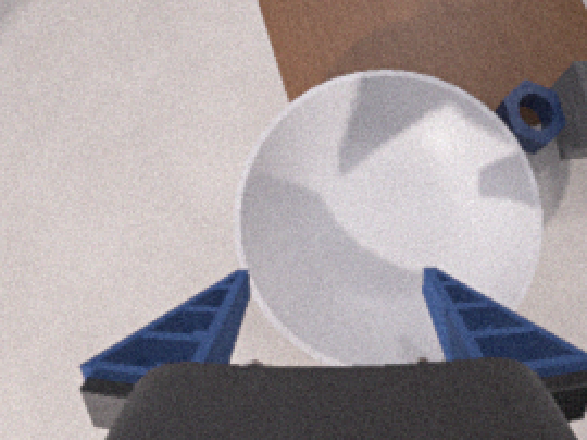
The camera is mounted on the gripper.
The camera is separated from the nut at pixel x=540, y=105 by 20.2 cm.
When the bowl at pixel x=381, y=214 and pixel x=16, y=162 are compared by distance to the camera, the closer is the bowl at pixel x=381, y=214.
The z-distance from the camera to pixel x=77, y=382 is 21.5 cm.
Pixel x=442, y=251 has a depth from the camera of 20.1 cm.
